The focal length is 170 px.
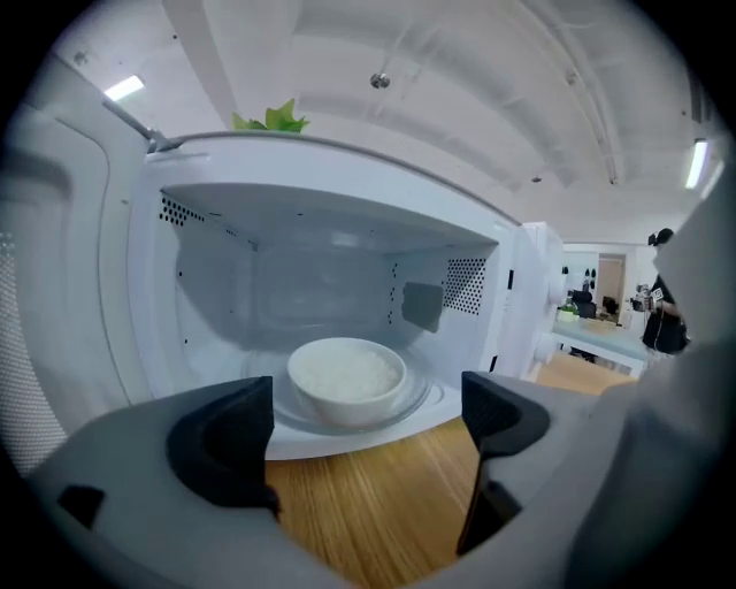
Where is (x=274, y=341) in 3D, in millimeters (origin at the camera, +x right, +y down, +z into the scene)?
(-165, 82, 276)

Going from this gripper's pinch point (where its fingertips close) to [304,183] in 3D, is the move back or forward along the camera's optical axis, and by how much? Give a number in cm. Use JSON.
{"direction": "back", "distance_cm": 2.5}

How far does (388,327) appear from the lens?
0.383m

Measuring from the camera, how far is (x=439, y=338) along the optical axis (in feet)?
0.771

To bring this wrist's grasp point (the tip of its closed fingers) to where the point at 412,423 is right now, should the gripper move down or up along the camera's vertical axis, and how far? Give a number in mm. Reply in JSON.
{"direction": "down", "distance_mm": 77}

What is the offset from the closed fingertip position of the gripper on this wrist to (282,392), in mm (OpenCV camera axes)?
(-98, 50, 46)

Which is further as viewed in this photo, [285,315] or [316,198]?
[285,315]

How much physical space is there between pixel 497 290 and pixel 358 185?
170mm

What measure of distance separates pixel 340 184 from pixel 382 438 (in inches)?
8.14

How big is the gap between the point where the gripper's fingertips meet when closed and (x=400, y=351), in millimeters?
191

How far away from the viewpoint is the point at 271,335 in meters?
0.297

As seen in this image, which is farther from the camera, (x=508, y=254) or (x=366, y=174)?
(x=508, y=254)

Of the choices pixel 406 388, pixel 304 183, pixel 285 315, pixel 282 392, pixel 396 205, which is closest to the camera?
pixel 304 183

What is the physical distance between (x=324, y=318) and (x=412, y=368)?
20.4cm

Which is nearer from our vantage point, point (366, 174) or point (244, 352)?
point (366, 174)

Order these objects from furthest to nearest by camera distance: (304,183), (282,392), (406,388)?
(406,388)
(282,392)
(304,183)

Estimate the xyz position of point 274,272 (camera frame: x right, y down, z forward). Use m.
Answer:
(-0.181, -0.043, 0.307)

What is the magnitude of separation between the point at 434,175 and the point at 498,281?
127 mm

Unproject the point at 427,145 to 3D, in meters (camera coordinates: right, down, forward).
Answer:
(0.041, -0.106, 0.098)

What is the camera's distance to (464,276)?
0.658 feet

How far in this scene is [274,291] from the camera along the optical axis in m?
0.312

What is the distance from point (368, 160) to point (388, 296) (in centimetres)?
31.6

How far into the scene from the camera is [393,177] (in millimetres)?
102

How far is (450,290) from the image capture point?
223mm

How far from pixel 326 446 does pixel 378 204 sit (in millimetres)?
190

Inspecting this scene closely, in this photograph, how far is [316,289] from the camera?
13.51 inches

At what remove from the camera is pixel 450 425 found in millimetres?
185
